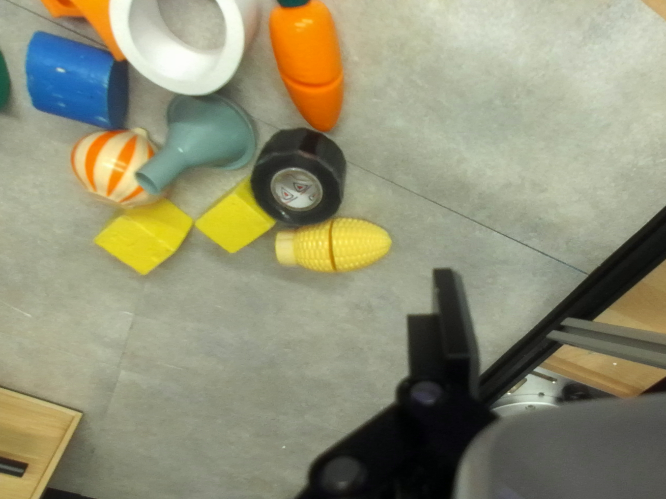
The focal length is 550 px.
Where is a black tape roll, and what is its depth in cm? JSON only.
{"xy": [300, 164], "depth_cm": 32.1}
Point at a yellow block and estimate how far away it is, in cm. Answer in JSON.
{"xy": [141, 237], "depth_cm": 36.7}
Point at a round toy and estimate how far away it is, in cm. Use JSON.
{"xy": [110, 153], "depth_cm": 30.9}
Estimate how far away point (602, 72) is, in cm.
31.0
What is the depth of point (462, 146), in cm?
34.5
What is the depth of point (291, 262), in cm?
37.8
